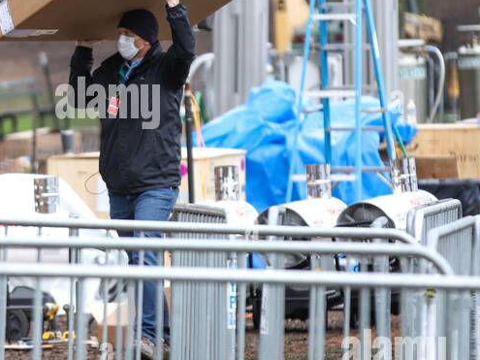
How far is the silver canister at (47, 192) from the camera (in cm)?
1132.8
